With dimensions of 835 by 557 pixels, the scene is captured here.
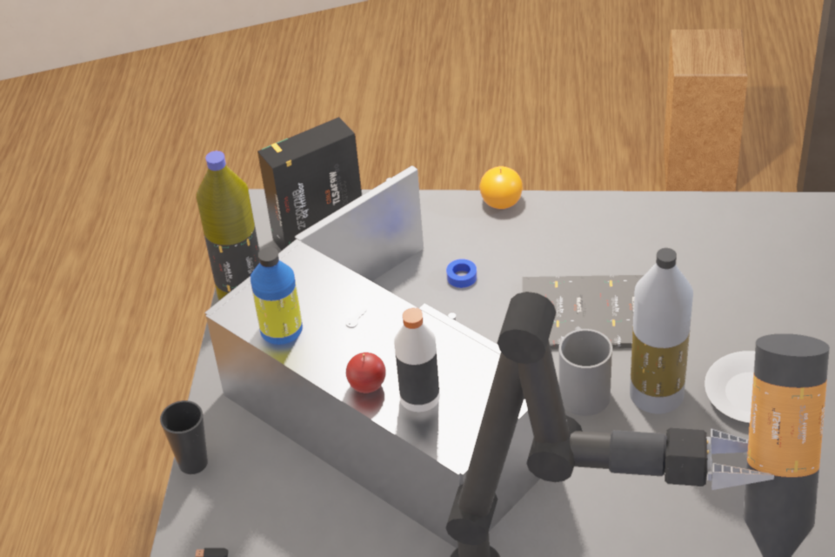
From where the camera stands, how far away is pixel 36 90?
459.7cm

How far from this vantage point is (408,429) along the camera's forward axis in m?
2.242

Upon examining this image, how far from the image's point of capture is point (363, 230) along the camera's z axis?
2642 millimetres

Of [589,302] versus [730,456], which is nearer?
[730,456]

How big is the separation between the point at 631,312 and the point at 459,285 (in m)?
0.303

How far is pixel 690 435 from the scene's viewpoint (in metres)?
1.962

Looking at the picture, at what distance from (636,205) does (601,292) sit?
9.73 inches

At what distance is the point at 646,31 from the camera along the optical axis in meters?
4.616

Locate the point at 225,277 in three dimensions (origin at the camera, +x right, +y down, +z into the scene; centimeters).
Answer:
(-32.9, -0.2, 265.5)

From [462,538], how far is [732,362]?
0.625 m

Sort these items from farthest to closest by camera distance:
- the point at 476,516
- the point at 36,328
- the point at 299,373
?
the point at 36,328 > the point at 299,373 > the point at 476,516

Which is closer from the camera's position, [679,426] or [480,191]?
[679,426]

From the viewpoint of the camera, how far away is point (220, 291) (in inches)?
106.02

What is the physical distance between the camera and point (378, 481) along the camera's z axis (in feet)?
7.757

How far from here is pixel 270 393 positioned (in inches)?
96.17

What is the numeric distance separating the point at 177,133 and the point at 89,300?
67.8 centimetres

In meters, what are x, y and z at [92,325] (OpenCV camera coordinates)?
(-0.815, 0.119, 3.877)
